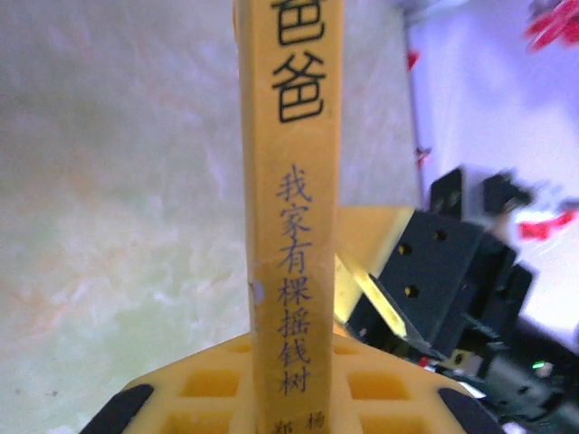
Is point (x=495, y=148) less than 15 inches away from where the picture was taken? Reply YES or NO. NO
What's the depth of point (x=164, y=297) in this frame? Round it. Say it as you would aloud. nine inches
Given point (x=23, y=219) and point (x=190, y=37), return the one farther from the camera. point (x=190, y=37)
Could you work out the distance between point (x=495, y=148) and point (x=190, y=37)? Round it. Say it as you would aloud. nineteen inches
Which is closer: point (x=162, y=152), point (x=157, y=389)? point (x=157, y=389)
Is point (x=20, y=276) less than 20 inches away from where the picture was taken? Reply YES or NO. YES
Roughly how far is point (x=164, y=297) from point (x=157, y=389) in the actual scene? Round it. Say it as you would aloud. seven inches
